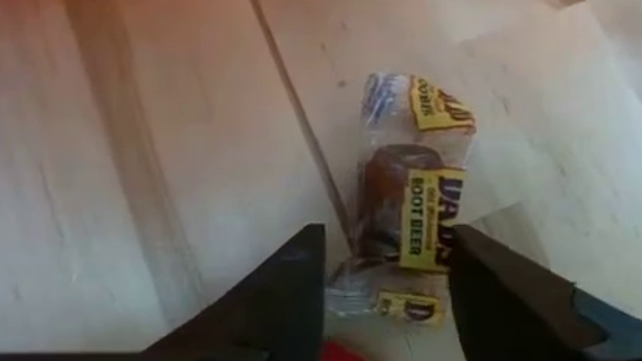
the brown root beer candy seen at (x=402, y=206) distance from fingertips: 0.012 meters
